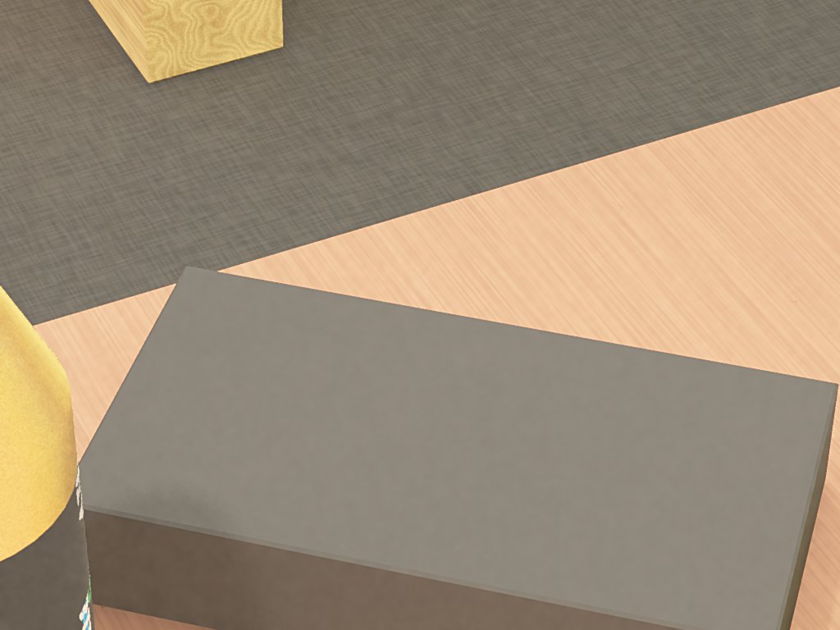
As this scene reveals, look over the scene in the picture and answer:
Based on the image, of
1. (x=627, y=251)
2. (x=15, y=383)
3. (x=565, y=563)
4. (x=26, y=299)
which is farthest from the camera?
(x=26, y=299)

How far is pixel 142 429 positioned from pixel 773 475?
142 mm

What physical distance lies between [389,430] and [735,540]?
8.3 centimetres

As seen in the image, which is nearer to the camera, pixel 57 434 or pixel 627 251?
pixel 57 434

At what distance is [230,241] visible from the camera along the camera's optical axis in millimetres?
1914

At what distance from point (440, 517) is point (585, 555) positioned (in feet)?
0.110

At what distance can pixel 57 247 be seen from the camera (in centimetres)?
190.8

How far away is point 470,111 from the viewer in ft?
6.674

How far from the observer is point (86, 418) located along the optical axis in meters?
0.673

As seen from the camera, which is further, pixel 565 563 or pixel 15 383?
pixel 565 563

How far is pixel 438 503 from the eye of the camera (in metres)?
0.605

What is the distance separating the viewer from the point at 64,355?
0.691 m

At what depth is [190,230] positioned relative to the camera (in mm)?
1923

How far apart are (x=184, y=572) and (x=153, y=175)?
1.380 meters

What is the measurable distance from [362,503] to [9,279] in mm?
1305

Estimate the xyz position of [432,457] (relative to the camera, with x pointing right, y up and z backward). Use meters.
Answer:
(0.003, -0.032, -0.617)

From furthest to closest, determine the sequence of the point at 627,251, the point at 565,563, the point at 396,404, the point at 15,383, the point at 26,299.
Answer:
the point at 26,299 > the point at 627,251 > the point at 396,404 > the point at 565,563 > the point at 15,383

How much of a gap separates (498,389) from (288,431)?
0.165ft

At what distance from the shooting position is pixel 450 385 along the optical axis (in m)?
0.635

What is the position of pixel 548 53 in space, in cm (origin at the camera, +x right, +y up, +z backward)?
(9.8, 19.9, -209.3)

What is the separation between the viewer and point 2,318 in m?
0.485

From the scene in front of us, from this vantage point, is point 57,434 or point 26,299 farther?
point 26,299

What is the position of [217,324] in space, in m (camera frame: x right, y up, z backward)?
(-0.048, -0.002, -0.652)
